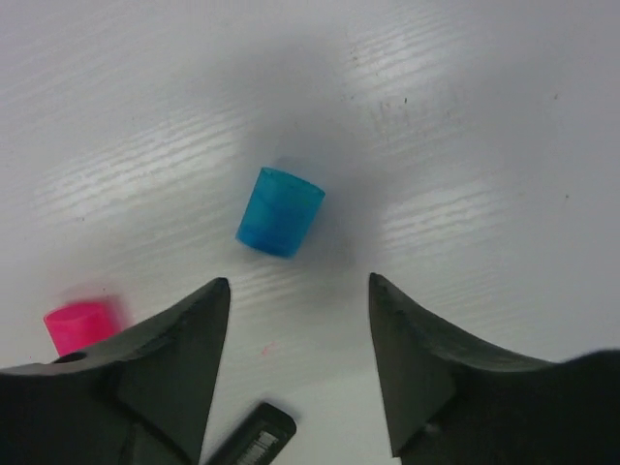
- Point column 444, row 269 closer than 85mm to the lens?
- No.
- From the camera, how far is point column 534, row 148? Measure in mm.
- 151mm.
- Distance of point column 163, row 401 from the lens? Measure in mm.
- 76mm.
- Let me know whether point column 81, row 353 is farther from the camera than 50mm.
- Yes.
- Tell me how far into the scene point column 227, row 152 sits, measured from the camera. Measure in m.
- 0.151m.
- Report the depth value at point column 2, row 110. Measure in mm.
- 145mm.
